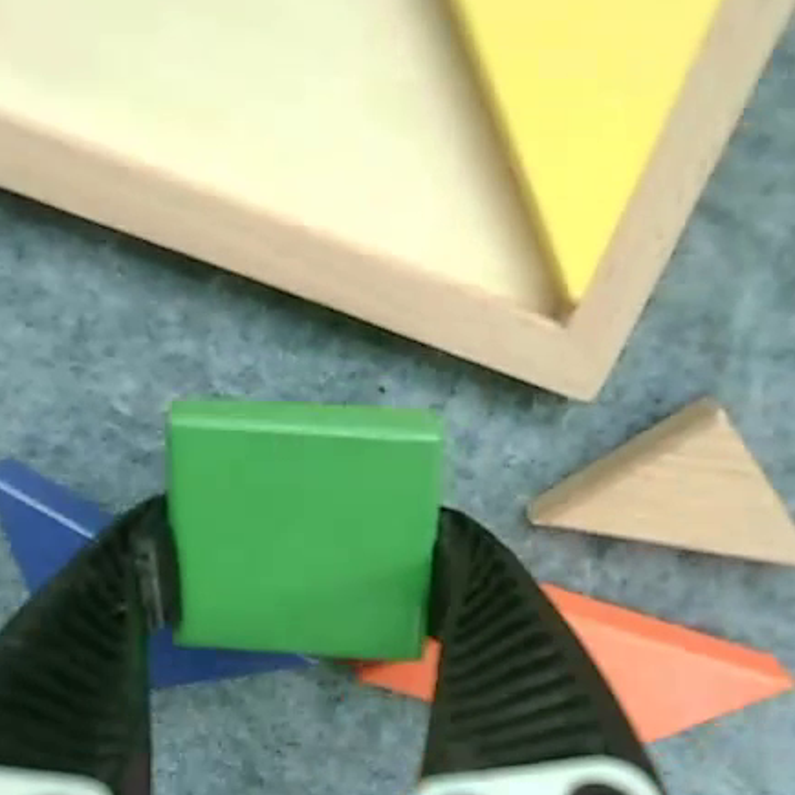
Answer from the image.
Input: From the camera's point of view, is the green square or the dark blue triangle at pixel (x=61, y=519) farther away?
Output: dark blue triangle
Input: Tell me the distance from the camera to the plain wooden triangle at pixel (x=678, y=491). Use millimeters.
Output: 132
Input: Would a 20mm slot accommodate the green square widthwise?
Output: nope
